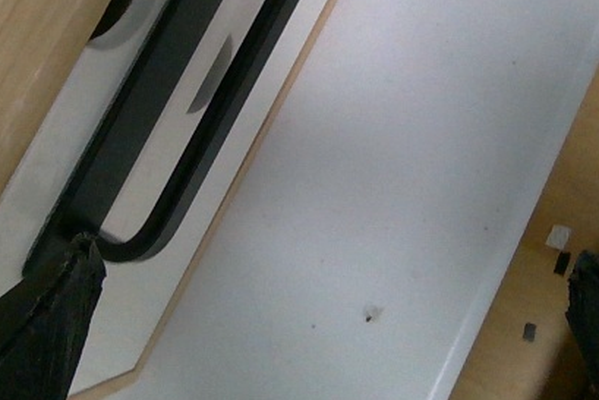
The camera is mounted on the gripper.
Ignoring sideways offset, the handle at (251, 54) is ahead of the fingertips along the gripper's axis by 11 cm.
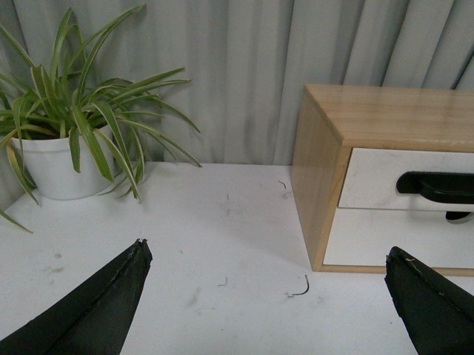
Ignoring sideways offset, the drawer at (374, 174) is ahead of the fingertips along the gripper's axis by 22 cm.
